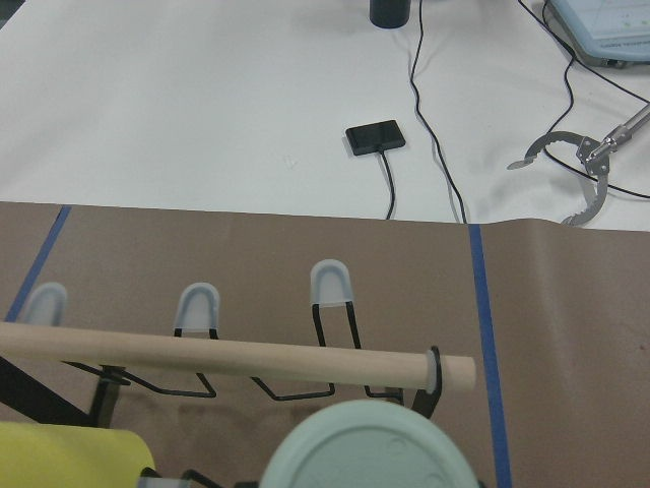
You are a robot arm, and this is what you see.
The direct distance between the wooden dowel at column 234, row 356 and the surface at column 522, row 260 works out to 30.9 cm.
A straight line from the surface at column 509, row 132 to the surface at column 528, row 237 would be 29.4 cm long.
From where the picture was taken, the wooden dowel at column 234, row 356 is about 19.1 cm away.
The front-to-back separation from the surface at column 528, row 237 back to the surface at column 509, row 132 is 24.0 cm.
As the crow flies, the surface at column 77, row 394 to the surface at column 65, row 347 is 19.9 cm.
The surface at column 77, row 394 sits 36.3 cm from the camera.
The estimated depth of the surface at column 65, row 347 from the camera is 19.7 cm.
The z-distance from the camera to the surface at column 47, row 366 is 38.0 cm.
